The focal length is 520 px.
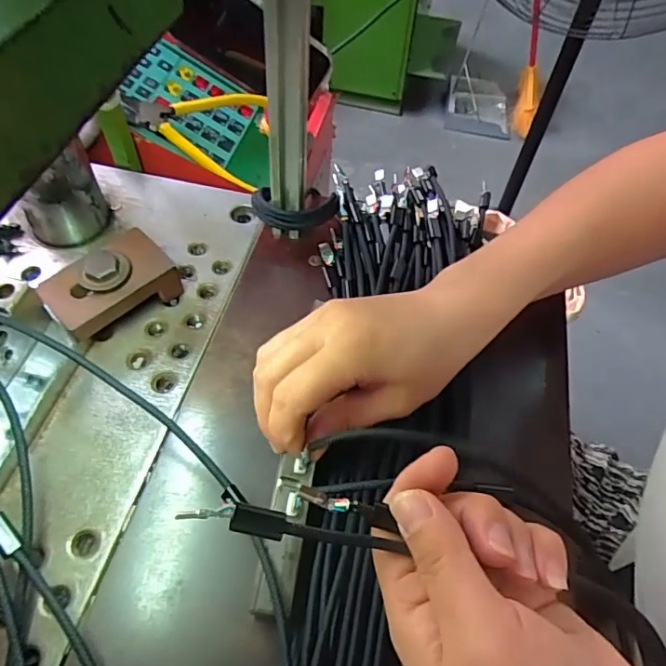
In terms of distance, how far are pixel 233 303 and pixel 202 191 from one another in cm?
12.1

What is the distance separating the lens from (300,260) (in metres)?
0.381

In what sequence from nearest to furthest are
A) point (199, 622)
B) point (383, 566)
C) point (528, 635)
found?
point (528, 635) → point (383, 566) → point (199, 622)

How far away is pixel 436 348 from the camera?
0.256m

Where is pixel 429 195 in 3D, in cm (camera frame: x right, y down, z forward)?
(7.4, -10.6, 40.1)

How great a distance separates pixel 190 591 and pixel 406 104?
2.085 meters

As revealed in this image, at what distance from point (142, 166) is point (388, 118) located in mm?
1776

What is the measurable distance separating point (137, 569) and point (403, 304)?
187mm

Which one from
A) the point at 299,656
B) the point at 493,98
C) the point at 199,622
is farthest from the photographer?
the point at 493,98

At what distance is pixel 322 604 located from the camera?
0.769 feet

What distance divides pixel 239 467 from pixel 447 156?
1.819 metres

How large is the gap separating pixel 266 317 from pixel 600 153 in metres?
2.168

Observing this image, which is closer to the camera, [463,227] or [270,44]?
[270,44]

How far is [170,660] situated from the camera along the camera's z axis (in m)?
0.236

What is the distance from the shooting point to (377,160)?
186.4cm

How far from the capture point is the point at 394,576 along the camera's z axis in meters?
0.188

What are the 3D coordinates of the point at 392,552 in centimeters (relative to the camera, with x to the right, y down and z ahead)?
(2.2, 8.1, 19.2)

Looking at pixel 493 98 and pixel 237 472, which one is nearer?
pixel 237 472

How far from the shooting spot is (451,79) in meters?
2.031

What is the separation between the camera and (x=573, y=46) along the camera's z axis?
104.2 cm

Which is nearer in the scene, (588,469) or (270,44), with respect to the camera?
(270,44)

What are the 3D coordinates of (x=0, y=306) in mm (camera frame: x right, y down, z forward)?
(-183, -15, 287)

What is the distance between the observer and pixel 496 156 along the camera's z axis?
6.181 ft
